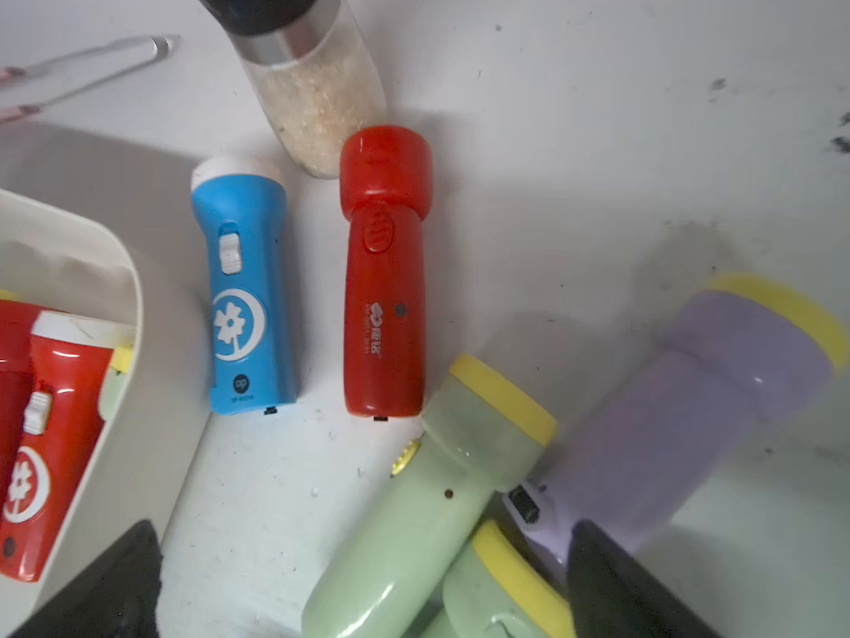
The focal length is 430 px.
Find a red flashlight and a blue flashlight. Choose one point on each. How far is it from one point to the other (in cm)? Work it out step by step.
Red flashlight: pixel (386, 154), depth ≈ 19.0 cm
Blue flashlight: pixel (238, 194), depth ≈ 20.5 cm
Difference in the image plane ≈ 7.1 cm
Depth difference = 20.5 - 19.0 = 1.5 cm
Distance = √(difference in the image plane² + depth difference²) = √(7.1² + 1.5²) = 7.3 cm
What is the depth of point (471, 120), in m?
0.232
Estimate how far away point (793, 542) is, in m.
0.157
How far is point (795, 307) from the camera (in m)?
0.138
